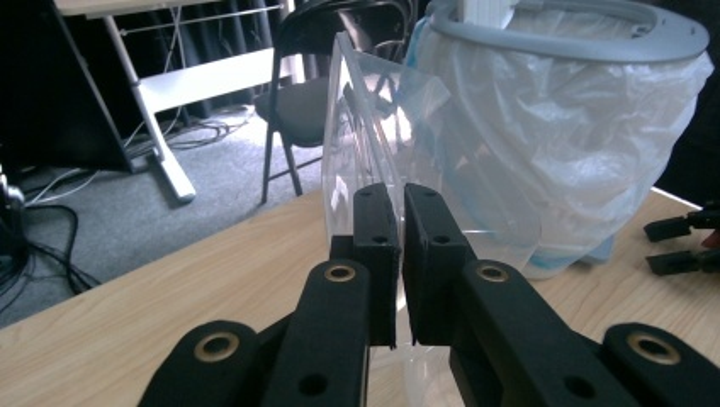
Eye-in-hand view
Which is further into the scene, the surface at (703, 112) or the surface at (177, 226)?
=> The surface at (177, 226)
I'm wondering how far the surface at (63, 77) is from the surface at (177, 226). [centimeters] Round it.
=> About 62cm
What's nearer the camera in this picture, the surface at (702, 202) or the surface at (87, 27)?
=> The surface at (702, 202)
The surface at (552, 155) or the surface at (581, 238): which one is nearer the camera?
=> The surface at (552, 155)
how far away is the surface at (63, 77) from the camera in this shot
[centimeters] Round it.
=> About 122cm
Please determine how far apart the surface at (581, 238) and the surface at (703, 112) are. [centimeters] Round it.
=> About 108cm
